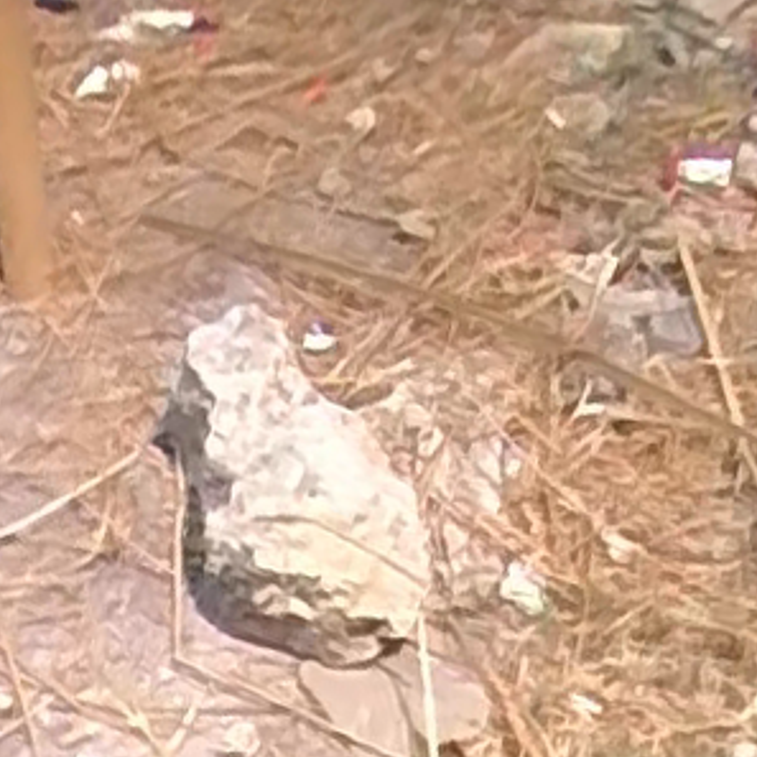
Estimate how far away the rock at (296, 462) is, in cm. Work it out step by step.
Edges: (193, 330), (413, 638)
Actual size ~ 28.8 cm
Size in the image = sqrt((413 - 193)**2 + (638 - 330)**2) = 379 px
Focal length ~ 1490 px
Depth = focal length * actual size / size in the image = 1490 * 28.8 / 379 = 113.2 cm
